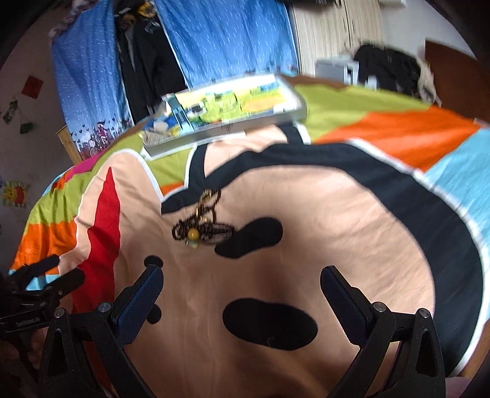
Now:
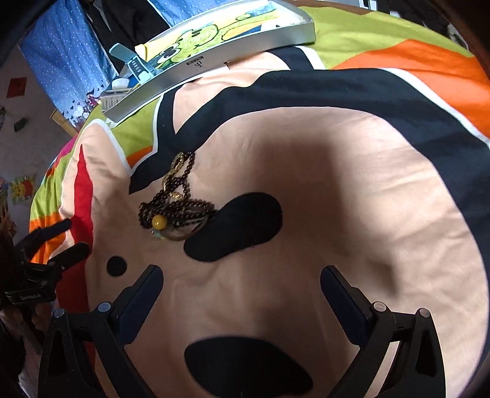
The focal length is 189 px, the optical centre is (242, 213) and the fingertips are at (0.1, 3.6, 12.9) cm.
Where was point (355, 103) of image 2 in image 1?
[327, 163]
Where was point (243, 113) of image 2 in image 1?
[256, 166]
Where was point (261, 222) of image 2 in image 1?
[269, 235]
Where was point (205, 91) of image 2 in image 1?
[230, 150]
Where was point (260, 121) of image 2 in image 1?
[268, 174]
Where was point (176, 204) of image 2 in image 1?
[206, 224]
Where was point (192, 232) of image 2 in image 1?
[221, 241]
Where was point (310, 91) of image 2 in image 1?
[301, 156]
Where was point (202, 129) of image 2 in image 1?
[227, 176]
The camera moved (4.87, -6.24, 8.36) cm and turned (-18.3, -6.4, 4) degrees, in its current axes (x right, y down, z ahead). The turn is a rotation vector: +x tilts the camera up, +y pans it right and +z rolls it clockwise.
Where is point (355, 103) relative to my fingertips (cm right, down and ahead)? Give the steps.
In image 1: (327, 163)
Lens distortion: too large to triangulate
Depth by eye ≈ 12.8 cm
Right of the camera ≈ 10.4 cm
Down from the camera ≈ -10.1 cm
Offset = (right, down, depth) − fingertips = (10.4, -10.1, 12.8) − (0.1, 3.6, 12.9) = (10.3, -13.7, -0.1) cm
If I closed now, would that point be between the fingertips? no
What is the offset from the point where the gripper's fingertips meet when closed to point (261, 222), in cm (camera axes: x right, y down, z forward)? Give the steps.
In image 1: (269, 235)
Lens distortion: small
With the camera's turn undone = (269, 235) rotated by (18.3, 6.4, -4) degrees = (291, 171)
Shift in y = 171 − 222 = -51 px
Pixels from centre = 171 − 213 = -42 px
Depth = (focal length × move down − pixels from centre × move ahead) / shift = (189 × (-6.24) − (-42) × 8.36) / (-51) = (-1179.36 − (-351.12)) / (-51) = -828.24 / (-51) = 16.2 cm
Right of the camera = (x − centre x) × depth / focal length = (261 − 242) × 16.2 / 189 = 1.6 cm
Down from the camera = (y − centre y) × depth / focal length = (222 − 213) × 16.2 / 189 = 0.8 cm
Offset = (right, down, depth) − fingertips = (1.6, 0.8, 16.2) − (0.1, 3.6, 12.9) = (1.5, -2.8, 3.3) cm
If I closed now, would that point be between the fingertips? no
